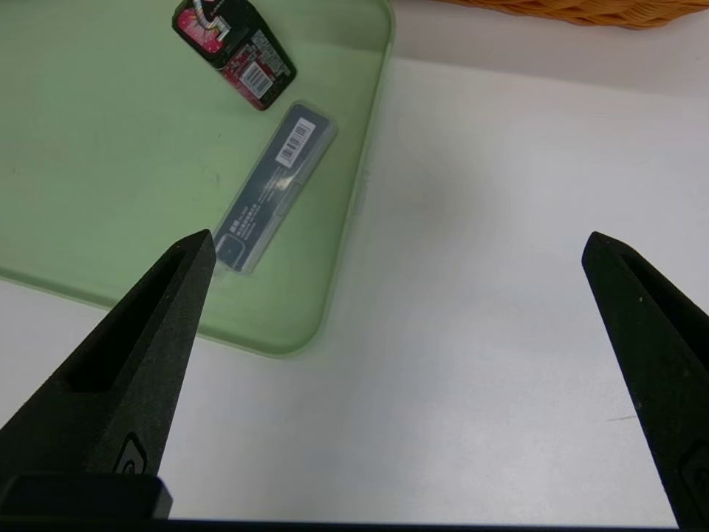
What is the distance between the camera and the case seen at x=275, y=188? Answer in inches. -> ~13.1 in
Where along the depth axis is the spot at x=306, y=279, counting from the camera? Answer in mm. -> ~338 mm
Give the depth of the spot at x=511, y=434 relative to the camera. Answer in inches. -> ~12.0 in
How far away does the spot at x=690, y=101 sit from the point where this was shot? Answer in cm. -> ~30.3 cm
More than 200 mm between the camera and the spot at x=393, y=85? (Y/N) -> Y
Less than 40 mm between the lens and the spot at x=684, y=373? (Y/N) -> N
